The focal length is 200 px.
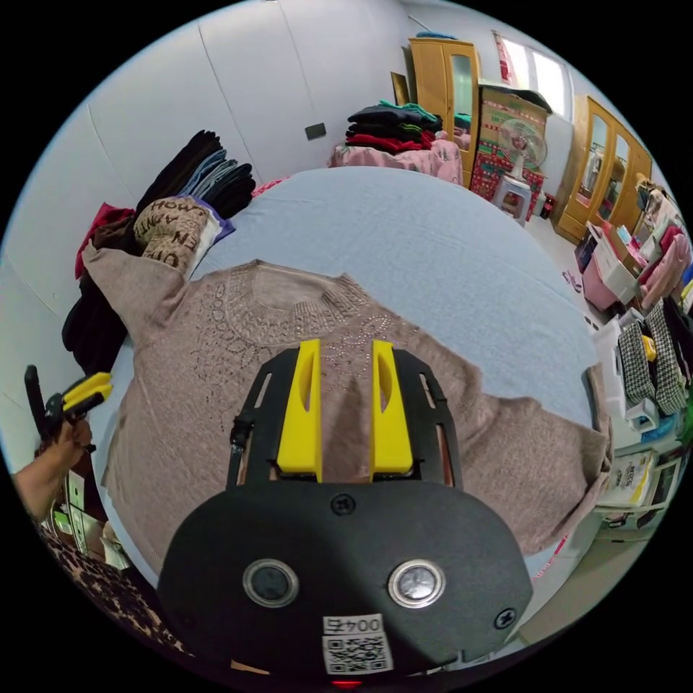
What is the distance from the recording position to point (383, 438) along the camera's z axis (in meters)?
0.067

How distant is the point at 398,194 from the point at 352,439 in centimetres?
44.8

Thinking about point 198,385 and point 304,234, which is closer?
point 198,385

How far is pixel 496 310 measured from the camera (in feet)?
0.631

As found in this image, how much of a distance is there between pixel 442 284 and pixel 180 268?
0.439 m

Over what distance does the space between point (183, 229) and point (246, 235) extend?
0.450ft

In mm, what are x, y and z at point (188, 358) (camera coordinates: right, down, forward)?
(-229, 7, 235)

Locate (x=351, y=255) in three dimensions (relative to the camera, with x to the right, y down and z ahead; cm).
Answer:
(0.6, -13.7, 26.4)

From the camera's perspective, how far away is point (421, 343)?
0.188 m

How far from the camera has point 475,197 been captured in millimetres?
305

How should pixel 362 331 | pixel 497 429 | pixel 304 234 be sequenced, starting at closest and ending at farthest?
pixel 497 429 → pixel 362 331 → pixel 304 234

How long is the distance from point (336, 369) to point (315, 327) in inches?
2.16

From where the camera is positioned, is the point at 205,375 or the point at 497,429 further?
the point at 205,375

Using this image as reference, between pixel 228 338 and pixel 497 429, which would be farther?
pixel 228 338

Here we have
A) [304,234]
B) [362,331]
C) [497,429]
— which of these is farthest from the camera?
[304,234]

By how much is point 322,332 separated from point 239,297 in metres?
0.154

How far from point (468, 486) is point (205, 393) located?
291mm

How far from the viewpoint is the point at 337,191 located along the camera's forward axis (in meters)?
0.376

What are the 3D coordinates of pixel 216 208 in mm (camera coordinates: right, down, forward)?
(-340, -374, 376)

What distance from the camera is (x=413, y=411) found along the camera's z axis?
0.249 ft

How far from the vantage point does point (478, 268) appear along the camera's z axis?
22.2 centimetres

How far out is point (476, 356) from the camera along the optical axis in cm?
17.6

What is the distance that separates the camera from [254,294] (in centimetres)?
25.9
